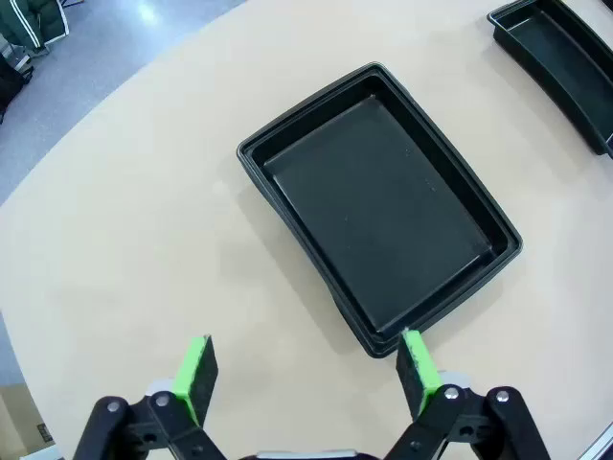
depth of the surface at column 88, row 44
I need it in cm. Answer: 149.2
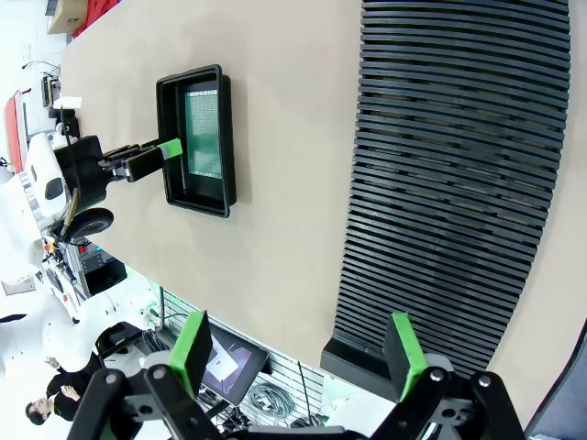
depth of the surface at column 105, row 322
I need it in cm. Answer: 84.7
